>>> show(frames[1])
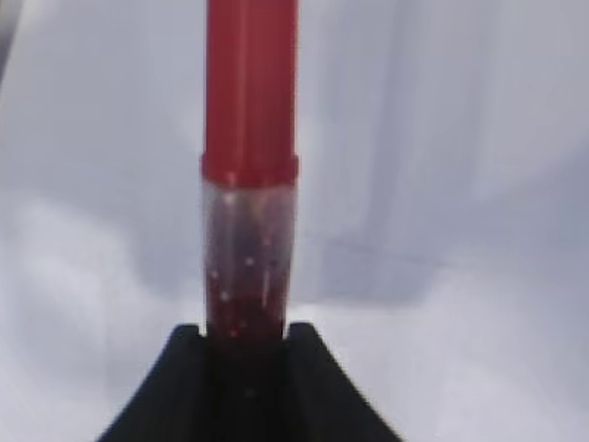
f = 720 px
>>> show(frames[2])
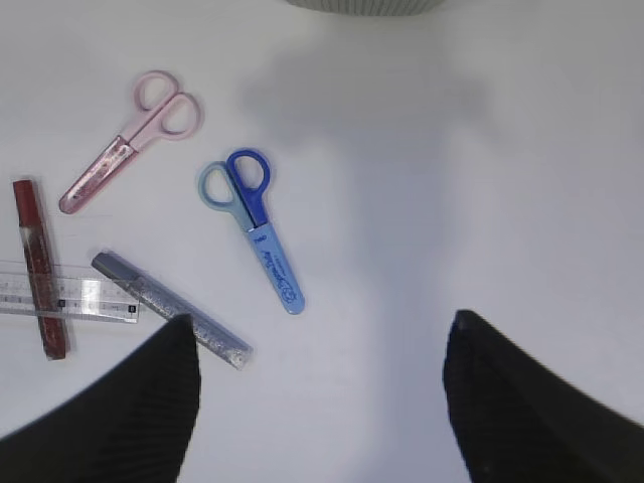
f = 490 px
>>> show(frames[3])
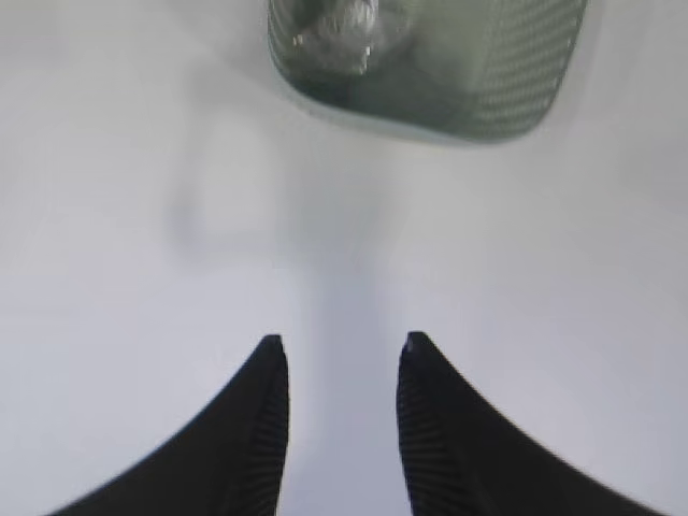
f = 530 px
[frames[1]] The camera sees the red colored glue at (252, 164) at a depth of 0.09 metres.
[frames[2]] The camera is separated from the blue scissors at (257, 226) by 0.35 metres.
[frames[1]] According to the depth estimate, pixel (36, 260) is 0.15 metres from the camera.
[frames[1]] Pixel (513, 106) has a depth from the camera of 0.13 metres.
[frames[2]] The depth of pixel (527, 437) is 0.08 metres.
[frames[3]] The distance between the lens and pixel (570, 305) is 0.36 metres.
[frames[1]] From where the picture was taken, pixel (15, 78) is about 0.14 metres away.
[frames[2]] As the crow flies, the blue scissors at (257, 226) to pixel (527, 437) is 0.29 metres.
